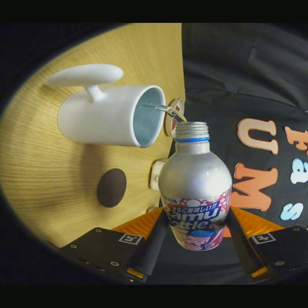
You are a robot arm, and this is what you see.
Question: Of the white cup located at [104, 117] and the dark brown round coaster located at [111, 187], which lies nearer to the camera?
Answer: the white cup

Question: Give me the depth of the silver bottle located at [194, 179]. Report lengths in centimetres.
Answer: 9.5 cm

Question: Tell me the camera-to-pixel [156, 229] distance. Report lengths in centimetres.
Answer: 10.1 cm

